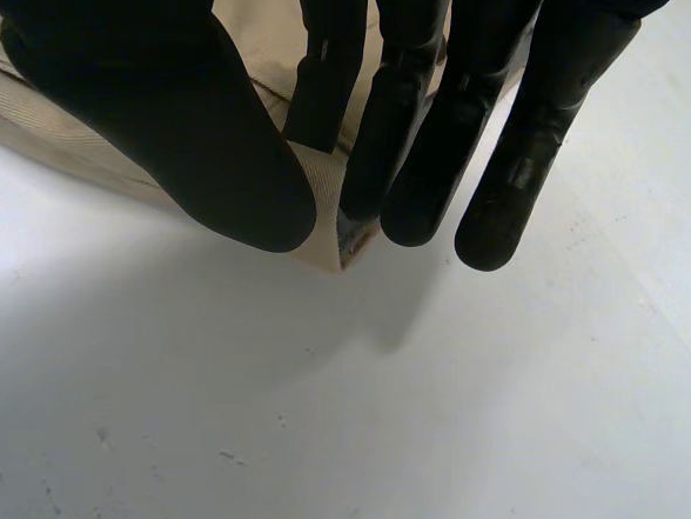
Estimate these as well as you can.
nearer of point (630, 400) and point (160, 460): point (160, 460)
